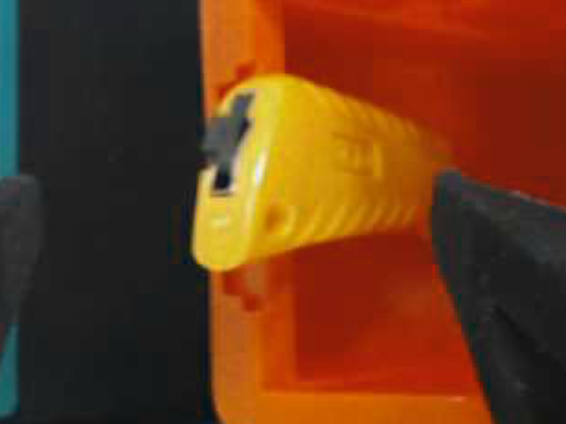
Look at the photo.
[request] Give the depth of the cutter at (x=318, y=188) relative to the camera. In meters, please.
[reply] 0.236 meters
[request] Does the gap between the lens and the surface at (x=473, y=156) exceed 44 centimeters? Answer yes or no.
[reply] No
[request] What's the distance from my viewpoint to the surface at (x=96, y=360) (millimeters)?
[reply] 397 millimeters
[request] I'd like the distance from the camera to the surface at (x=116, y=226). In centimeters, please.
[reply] 40.3 centimeters
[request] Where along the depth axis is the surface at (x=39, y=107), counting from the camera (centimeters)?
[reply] 38.1 centimeters
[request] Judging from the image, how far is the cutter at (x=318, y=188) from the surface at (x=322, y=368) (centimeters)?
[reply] 5.4 centimeters
